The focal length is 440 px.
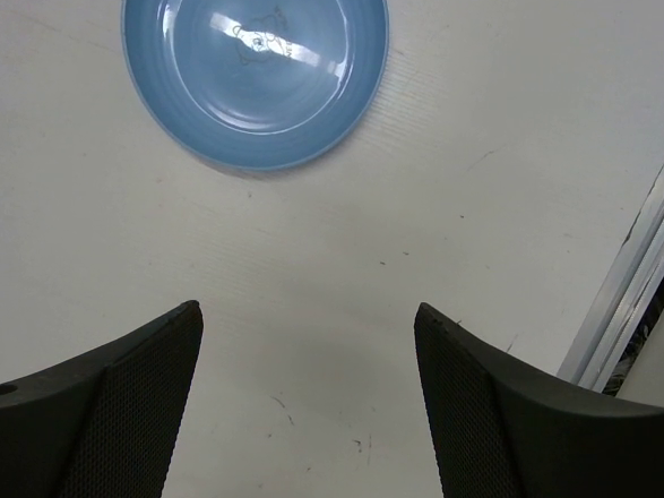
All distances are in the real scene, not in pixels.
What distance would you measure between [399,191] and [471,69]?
0.113 meters

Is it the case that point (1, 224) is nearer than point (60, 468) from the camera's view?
No

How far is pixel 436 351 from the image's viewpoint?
0.392 ft

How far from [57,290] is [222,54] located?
0.829ft

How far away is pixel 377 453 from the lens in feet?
1.389

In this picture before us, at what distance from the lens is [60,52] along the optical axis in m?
0.357

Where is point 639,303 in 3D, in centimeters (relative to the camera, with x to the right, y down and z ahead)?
(28.8, 5.1, 41.2)

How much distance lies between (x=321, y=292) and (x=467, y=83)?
0.699 ft

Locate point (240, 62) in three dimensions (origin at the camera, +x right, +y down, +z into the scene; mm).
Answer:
(-73, -149, 356)

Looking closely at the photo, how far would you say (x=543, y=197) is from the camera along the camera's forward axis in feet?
1.251

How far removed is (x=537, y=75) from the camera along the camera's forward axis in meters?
0.364

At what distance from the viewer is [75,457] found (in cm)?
7.3

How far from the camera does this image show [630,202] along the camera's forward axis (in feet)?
1.257

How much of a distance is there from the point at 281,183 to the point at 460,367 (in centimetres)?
29.9

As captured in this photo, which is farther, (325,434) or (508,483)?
(325,434)

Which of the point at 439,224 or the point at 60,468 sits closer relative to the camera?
the point at 60,468

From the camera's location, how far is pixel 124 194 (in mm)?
378

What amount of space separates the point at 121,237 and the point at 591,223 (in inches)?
16.13

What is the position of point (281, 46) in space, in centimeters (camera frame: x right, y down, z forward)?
(-4.1, -16.0, 35.5)

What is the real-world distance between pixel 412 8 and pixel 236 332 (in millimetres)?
309

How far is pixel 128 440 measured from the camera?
9.3 cm
